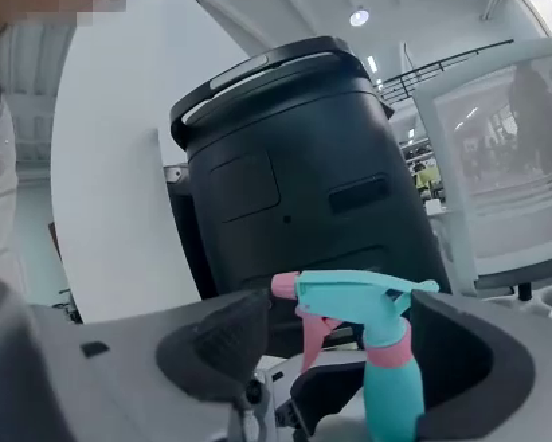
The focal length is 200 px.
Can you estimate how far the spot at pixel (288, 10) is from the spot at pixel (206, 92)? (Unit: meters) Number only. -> 5.693
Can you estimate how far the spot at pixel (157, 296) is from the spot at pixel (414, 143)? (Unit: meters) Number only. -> 5.500
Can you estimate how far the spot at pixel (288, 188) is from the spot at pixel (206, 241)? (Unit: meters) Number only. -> 0.262
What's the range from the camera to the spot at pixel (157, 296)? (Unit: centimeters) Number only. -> 39.3
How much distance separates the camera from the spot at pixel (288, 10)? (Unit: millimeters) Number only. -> 3464
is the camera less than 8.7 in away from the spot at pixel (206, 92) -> nope
